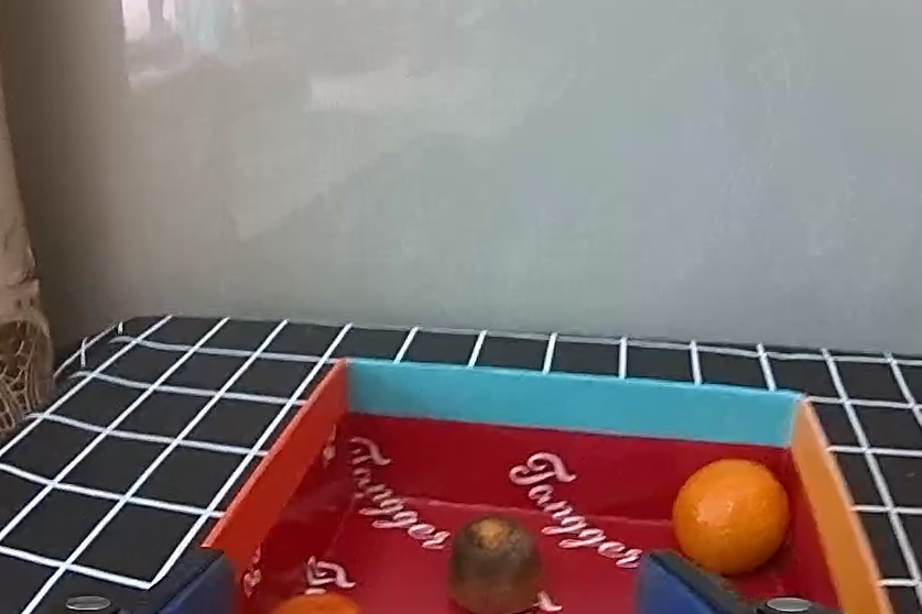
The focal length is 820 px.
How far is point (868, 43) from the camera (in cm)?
39.9
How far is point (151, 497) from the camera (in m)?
0.324
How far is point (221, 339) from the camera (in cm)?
46.6
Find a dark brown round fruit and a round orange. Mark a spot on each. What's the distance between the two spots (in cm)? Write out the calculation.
Dark brown round fruit: at (496, 566), depth ≈ 25.1 cm
Round orange: at (728, 516), depth ≈ 25.7 cm
Offset in the image plane ≈ 7.9 cm
Depth offset = 25.7 - 25.1 = 0.6 cm
Total distance = √(offset in the image plane² + depth offset²) = √(7.9² + 0.6²) = 7.9 cm
